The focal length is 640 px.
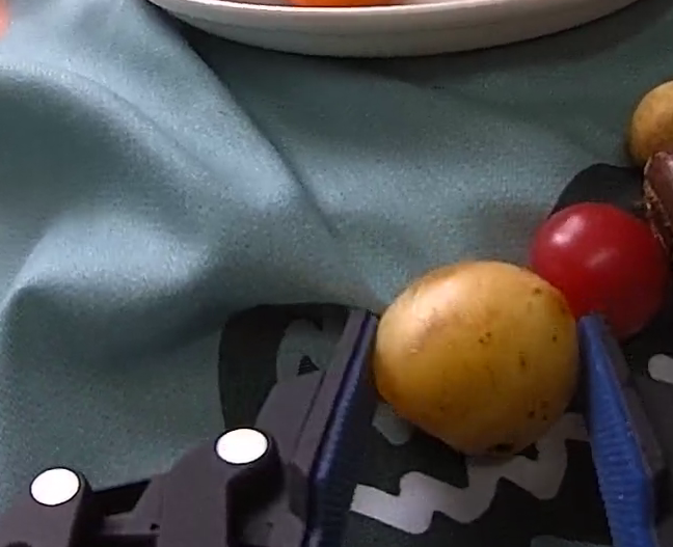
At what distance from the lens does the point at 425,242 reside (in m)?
0.147

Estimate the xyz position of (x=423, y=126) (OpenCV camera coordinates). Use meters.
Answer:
(0.022, -0.038, 0.162)

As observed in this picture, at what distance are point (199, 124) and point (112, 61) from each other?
5.4 centimetres

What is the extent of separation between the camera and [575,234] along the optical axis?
0.122 m

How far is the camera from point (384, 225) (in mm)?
151

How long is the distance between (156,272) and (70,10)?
14.5cm

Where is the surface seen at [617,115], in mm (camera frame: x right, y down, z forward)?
(77, -43, 160)

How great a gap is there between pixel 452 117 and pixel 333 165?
33 millimetres

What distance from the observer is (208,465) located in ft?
0.268

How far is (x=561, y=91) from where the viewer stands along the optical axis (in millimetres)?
164

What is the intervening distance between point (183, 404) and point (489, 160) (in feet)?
0.309

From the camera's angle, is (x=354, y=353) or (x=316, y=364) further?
(x=316, y=364)

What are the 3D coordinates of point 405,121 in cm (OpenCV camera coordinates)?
(1.8, -4.0, 16.5)

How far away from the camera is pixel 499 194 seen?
14.7 centimetres

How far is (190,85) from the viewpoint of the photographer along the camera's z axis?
17.7 centimetres

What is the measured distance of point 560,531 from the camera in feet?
0.373

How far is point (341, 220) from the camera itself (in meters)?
0.154

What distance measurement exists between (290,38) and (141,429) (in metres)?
0.109

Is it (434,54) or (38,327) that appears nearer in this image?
(38,327)

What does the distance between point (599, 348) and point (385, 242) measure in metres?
0.062

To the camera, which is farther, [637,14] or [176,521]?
[637,14]

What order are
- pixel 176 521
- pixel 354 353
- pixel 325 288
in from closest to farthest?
pixel 176 521 < pixel 354 353 < pixel 325 288

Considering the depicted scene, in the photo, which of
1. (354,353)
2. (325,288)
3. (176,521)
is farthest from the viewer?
(325,288)
